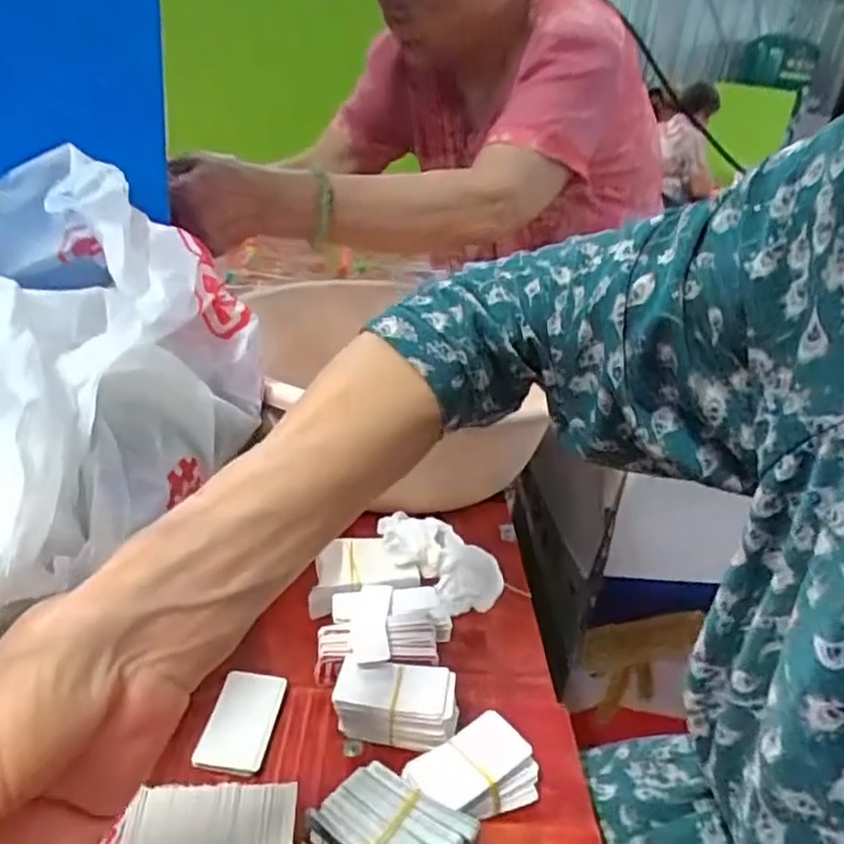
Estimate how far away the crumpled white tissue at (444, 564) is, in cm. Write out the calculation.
Opposite edges: (395, 512), (493, 606)
Physical span ≈ 9.0 cm
Span in the image = √((493 - 395)² + (606 - 512)²) = 136 px
Focal length ≈ 670 px
Distance from the camera = focal length · physical span / span in the image = 670 · 9.0 / 136 = 44.3 cm
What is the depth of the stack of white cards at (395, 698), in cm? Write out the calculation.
Opposite edges: (331, 701), (457, 701)
Physical span ≈ 6.6 cm
Span in the image = 457 - 331 = 126 px
Distance from the camera = focal length · physical span / span in the image = 670 · 6.6 / 126 = 35.1 cm
